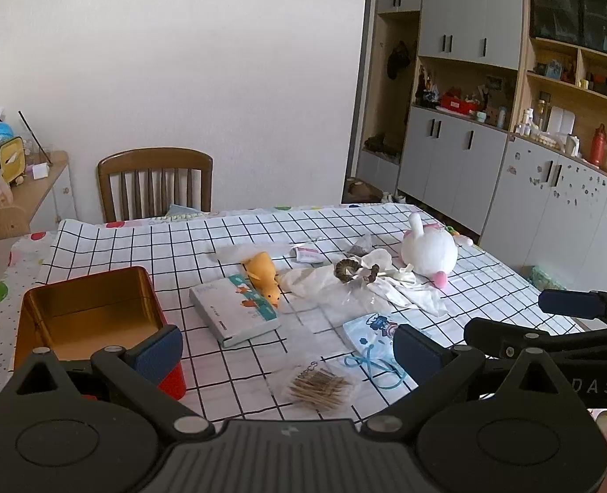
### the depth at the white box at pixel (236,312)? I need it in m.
0.414 m.

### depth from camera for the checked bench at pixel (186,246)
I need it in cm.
58.5 cm.

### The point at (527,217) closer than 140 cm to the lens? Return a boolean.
False

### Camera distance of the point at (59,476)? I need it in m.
0.034 m.

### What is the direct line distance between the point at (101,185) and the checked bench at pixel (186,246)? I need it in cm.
76.6 cm.

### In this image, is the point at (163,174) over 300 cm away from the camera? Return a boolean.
False

